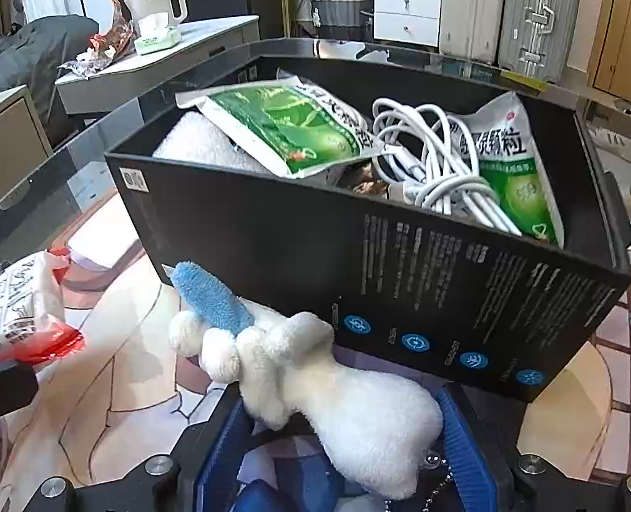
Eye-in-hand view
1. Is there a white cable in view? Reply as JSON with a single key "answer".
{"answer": "yes"}
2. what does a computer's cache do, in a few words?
Keeps frequently used data quickly accessible
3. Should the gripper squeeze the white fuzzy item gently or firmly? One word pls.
Gently
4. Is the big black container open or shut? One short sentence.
The black container is open at the top.
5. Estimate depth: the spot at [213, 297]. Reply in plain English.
It's roughly 12.1 centimetres from the lens.
